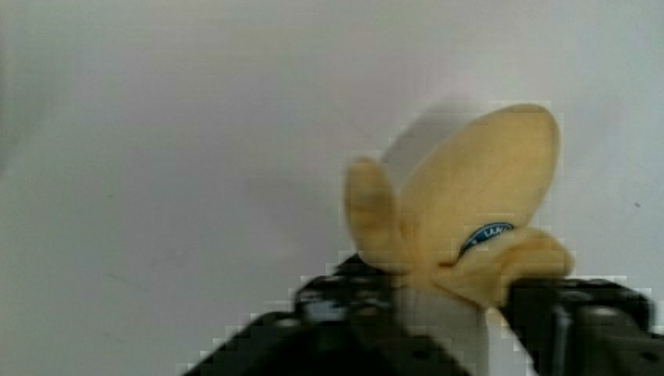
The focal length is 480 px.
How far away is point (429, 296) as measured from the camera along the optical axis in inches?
6.22

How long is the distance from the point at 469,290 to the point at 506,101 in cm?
6.8

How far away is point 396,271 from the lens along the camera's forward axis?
15.7 centimetres

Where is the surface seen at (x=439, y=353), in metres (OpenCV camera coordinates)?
(0.018, 0.030, 0.087)

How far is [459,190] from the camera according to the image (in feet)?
0.53

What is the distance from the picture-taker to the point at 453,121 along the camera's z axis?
17.3 centimetres

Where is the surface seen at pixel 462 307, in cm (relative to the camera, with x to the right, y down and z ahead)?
(4.0, 4.1, 16.0)

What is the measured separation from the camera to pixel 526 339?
0.466ft

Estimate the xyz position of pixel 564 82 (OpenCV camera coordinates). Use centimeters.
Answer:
(7.9, -3.6, 17.3)

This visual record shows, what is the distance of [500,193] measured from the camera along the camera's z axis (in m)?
0.16

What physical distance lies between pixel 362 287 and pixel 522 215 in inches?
2.63

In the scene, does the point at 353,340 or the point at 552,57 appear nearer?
the point at 353,340

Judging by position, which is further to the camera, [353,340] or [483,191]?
[483,191]

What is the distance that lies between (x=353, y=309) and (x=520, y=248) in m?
0.07

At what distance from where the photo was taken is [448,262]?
159mm

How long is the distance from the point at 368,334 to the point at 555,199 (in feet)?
0.34

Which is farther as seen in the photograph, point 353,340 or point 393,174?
point 393,174

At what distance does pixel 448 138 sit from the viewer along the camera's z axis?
173 mm

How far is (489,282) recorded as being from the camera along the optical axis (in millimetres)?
154

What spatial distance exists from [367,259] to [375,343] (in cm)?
6.7

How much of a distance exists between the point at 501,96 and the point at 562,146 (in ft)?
0.09
